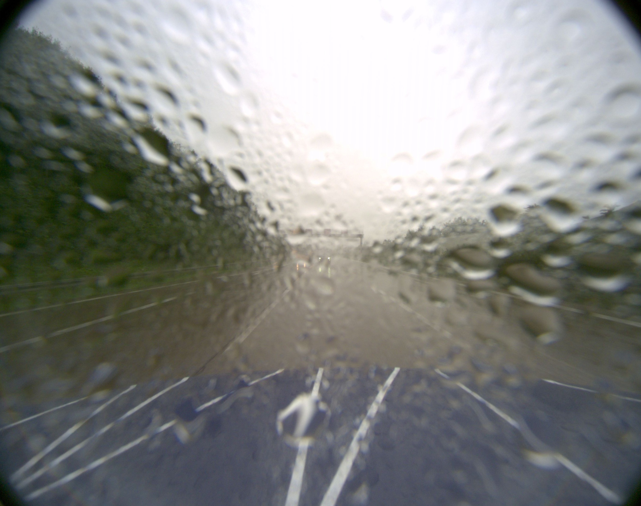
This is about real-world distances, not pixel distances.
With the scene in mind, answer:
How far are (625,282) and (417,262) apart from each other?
500 inches

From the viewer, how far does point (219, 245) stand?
34502mm

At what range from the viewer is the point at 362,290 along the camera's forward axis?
10.0 metres

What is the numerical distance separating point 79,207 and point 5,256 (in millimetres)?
5324

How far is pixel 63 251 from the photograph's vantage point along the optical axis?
12.8m

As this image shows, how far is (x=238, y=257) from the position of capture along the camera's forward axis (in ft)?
125

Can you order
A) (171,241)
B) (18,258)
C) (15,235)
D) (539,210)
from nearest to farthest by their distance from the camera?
1. (15,235)
2. (18,258)
3. (171,241)
4. (539,210)

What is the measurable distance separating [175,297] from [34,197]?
34.5 feet

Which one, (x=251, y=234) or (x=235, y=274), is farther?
(x=251, y=234)

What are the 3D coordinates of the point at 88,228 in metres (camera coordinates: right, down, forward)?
(-15.06, -1.76, 14.52)

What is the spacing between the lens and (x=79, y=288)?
9.35m

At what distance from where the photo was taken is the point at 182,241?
2093 centimetres

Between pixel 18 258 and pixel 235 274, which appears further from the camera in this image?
pixel 235 274

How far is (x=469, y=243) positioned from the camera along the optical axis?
28.2 metres

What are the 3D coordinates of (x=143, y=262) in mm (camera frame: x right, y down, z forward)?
(-14477, 535, 18298)

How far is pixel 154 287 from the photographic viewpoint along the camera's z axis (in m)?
12.7

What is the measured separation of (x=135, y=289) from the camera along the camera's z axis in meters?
11.6

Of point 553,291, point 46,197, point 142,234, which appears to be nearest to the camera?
point 553,291

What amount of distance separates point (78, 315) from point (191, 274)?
36.3ft

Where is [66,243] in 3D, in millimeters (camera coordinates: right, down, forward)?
(-14454, -658, 12748)

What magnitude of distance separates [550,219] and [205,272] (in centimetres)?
4372

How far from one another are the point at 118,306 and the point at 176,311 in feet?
8.96
